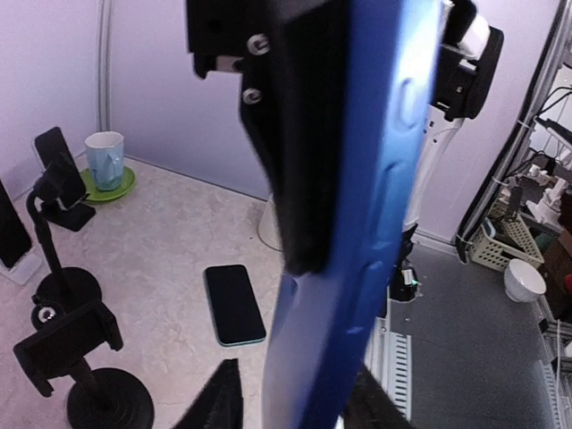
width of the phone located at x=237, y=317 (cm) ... 7.0
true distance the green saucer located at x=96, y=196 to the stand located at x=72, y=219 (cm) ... 8.2
